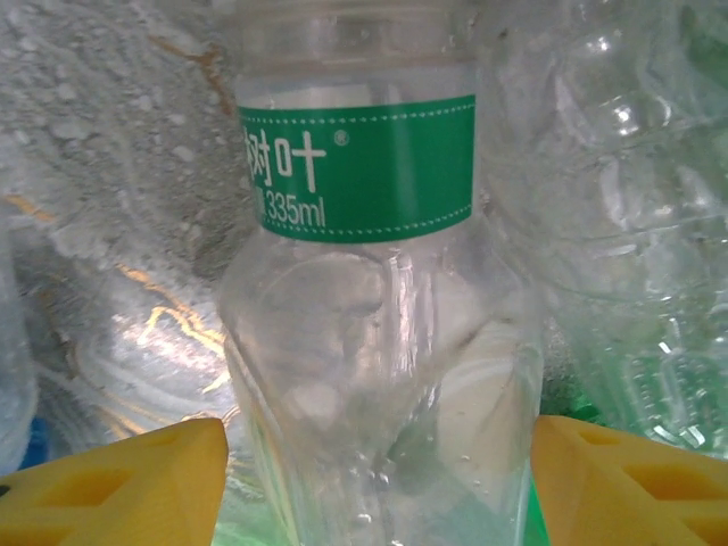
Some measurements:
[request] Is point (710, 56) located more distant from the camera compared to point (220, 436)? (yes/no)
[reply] Yes
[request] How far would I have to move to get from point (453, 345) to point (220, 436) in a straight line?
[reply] 75 mm
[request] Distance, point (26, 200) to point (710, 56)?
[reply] 179 mm
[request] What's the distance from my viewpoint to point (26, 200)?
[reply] 96 mm
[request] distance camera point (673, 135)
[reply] 132 mm
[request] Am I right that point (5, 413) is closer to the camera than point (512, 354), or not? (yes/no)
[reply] Yes
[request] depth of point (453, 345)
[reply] 140 mm
